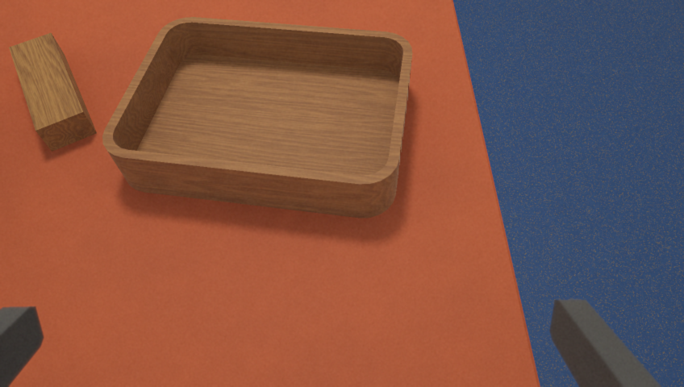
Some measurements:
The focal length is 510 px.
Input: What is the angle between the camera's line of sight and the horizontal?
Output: about 55°
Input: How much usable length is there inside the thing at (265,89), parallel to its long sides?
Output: about 172 millimeters
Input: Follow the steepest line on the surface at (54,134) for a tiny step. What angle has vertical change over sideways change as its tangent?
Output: about 90°
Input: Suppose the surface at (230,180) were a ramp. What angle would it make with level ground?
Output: about 90°
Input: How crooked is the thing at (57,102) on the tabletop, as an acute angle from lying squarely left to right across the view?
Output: about 60°
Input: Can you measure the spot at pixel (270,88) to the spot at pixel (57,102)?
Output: about 147 millimeters
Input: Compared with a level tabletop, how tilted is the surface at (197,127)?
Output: about 0°
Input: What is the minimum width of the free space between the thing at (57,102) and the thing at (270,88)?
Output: about 33 millimeters
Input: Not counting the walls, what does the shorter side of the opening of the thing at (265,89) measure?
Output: about 122 millimeters
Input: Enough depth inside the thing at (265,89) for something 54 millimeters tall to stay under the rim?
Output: no
